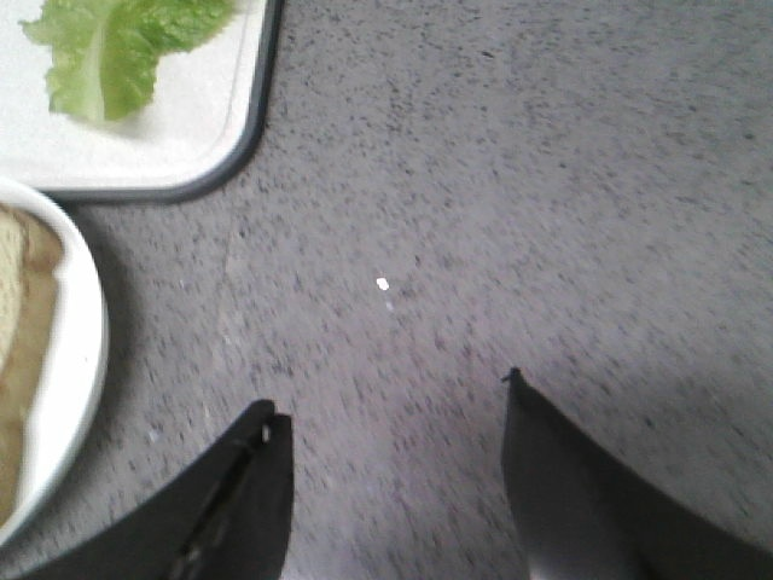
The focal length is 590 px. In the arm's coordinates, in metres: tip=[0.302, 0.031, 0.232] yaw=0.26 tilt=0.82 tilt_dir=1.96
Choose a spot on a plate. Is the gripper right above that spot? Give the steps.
Plate: at (63, 410)
Spot straight below the gripper: (441, 501)
Offset right in the image ≈ -0.153 m
Offset up in the image ≈ 0.039 m
Image right, in the arm's axes = (cos(yaw), sin(yaw)) = (cos(0.26), sin(0.26)) = (0.966, 0.257)
Image up, in the arm's axes = (-sin(yaw), cos(yaw)) = (-0.257, 0.966)
Move = offset right × image right + offset up × image up = -0.153 × (0.966, 0.257) + 0.039 × (-0.257, 0.966) = (-0.158, -0.002) m
Goal = tip + move = (0.302, 0.031) + (-0.158, -0.002) = (0.144, 0.029) m
Length of the move = √((-0.158)² + (-0.002)²) = 0.158 m
Lined up (within 0.02 m)? 0.158 ≥ 0.02, so no
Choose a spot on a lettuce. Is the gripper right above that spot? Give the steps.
Lettuce: at (109, 45)
Spot straight below the gripper: (441, 501)
Offset right in the image ≈ -0.152 m
Offset up in the image ≈ 0.215 m
Image right, in the arm's axes = (cos(yaw), sin(yaw)) = (cos(0.26), sin(0.26)) = (0.966, 0.257)
Image up, in the arm's axes = (-sin(yaw), cos(yaw)) = (-0.257, 0.966)
Move = offset right × image right + offset up × image up = -0.152 × (0.966, 0.257) + 0.215 × (-0.257, 0.966) = (-0.202, 0.169) m
Goal = tip + move = (0.302, 0.031) + (-0.202, 0.169) = (0.100, 0.200) m
Length of the move = √((-0.202)² + 0.169²) = 0.263 m
Lined up (within 0.02 m)? 0.263 ≥ 0.02, so no
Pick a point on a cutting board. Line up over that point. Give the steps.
Cutting board: at (195, 135)
Spot straight below the gripper: (441, 501)
Offset right in the image ≈ -0.112 m
Offset up in the image ≈ 0.171 m
Image right, in the arm's axes = (cos(yaw), sin(yaw)) = (cos(0.26), sin(0.26)) = (0.966, 0.257)
Image up, in the arm's axes = (-sin(yaw), cos(yaw)) = (-0.257, 0.966)
Move = offset right × image right + offset up × image up = -0.112 × (0.966, 0.257) + 0.171 × (-0.257, 0.966) = (-0.152, 0.136) m
Goal = tip + move = (0.302, 0.031) + (-0.152, 0.136) = (0.150, 0.167) m
Length of the move = √((-0.152)² + 0.136²) = 0.204 m
Lined up before moving (within 0.02 m)? 0.204 ≥ 0.02, so no
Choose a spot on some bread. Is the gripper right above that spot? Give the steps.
Bread: at (30, 248)
Spot straight below the gripper: (441, 501)
Offset right in the image ≈ -0.172 m
Offset up in the image ≈ 0.107 m
Image right, in the arm's axes = (cos(yaw), sin(yaw)) = (cos(0.26), sin(0.26)) = (0.966, 0.257)
Image up, in the arm's axes = (-sin(yaw), cos(yaw)) = (-0.257, 0.966)
Move = offset right × image right + offset up × image up = -0.172 × (0.966, 0.257) + 0.107 × (-0.257, 0.966) = (-0.194, 0.059) m
Goal = tip + move = (0.302, 0.031) + (-0.194, 0.059) = (0.108, 0.090) m
Length of the move = √((-0.194)² + 0.059²) = 0.203 m
Lined up (within 0.02 m)? 0.203 ≥ 0.02, so no
